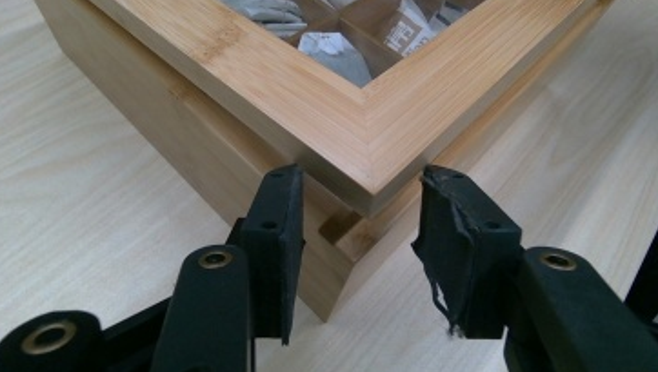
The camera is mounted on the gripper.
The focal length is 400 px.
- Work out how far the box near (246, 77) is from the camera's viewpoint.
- 99 mm.
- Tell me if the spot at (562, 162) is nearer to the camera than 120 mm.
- Nope.
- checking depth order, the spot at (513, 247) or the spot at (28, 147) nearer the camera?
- The spot at (513, 247).
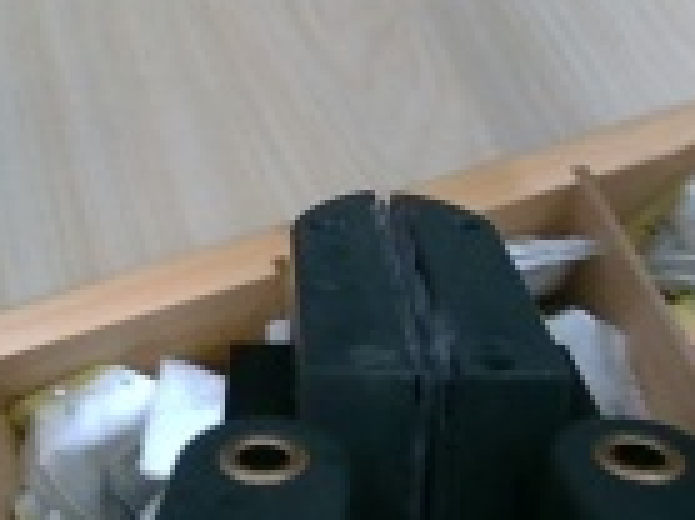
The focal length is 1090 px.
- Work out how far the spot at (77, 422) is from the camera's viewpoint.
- 235 mm.
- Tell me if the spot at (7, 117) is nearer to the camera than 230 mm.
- Nope.
